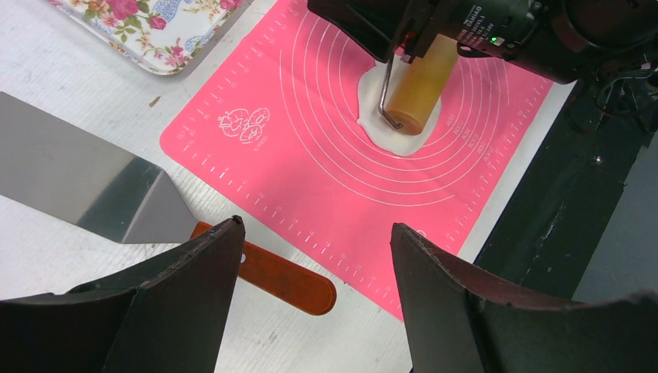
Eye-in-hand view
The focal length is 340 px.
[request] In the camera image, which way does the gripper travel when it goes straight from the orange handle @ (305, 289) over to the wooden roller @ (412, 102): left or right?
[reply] right
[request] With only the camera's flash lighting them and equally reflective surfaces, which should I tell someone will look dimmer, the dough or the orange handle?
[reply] the dough
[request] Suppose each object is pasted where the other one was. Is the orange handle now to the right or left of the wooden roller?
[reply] right
